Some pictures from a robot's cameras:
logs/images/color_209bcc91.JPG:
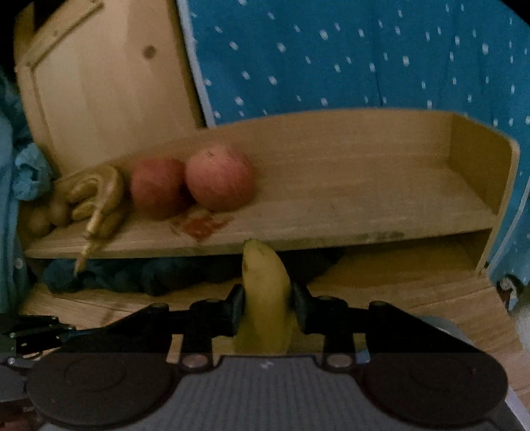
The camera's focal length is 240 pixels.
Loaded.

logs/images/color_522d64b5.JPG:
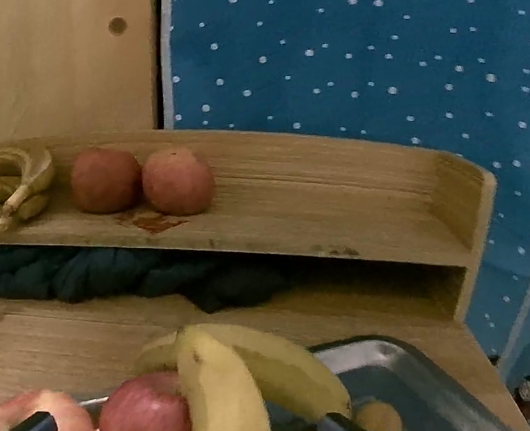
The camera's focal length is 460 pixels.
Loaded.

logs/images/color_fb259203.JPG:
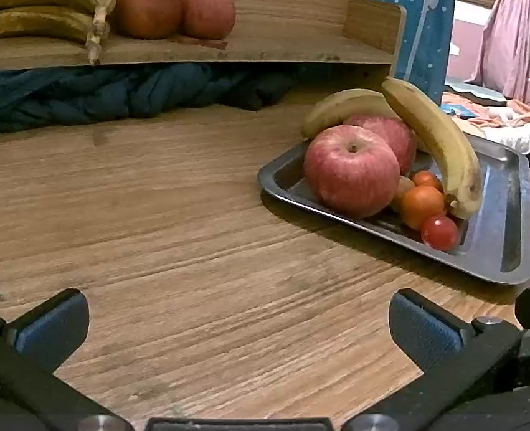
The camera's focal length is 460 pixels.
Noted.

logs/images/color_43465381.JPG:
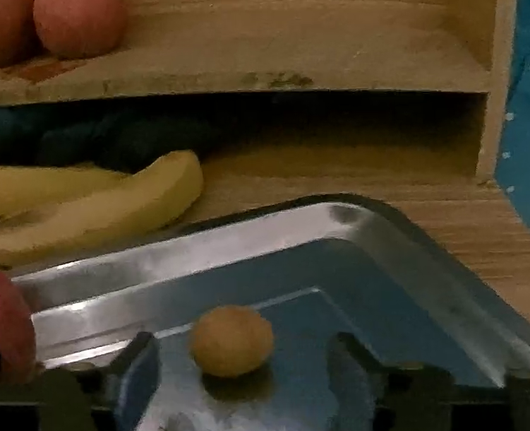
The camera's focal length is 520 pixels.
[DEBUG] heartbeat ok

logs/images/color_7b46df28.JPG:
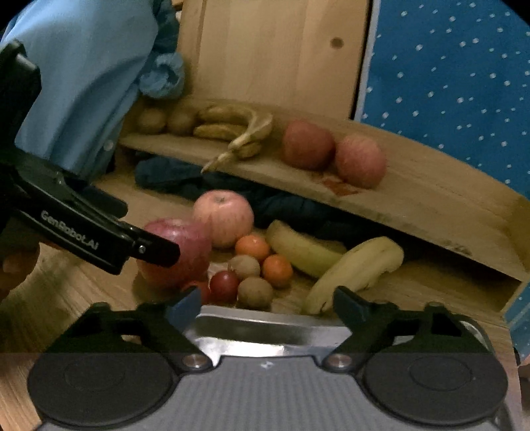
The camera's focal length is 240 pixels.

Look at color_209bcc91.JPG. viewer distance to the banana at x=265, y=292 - 13 centimetres
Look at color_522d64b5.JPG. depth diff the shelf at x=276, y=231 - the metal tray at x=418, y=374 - 9 centimetres
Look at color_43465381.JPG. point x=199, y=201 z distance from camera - 29 centimetres
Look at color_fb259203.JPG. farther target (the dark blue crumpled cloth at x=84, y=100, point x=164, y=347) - the dark blue crumpled cloth at x=84, y=100
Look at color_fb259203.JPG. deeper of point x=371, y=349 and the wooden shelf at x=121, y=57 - the wooden shelf at x=121, y=57
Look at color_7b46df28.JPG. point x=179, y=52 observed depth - 36 centimetres
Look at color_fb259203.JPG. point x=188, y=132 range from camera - 42 centimetres
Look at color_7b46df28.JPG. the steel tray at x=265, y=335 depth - 17 centimetres
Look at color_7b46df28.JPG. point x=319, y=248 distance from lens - 23 centimetres
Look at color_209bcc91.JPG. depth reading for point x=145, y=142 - 27 centimetres
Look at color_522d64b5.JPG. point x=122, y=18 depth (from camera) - 42 centimetres
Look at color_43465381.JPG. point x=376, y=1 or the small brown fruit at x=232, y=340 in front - the small brown fruit at x=232, y=340
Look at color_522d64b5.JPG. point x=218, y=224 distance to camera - 39 centimetres
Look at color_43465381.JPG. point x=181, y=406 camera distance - 17 centimetres
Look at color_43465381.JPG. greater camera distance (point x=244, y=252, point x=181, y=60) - point x=181, y=60
